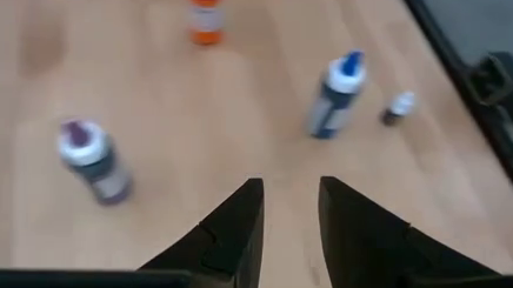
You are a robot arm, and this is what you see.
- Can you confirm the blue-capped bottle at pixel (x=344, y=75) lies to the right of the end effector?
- yes
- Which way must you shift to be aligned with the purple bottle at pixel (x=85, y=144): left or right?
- left
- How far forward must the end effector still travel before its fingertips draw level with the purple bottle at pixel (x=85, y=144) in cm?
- 14.0 cm
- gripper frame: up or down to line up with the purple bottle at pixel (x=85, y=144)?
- down
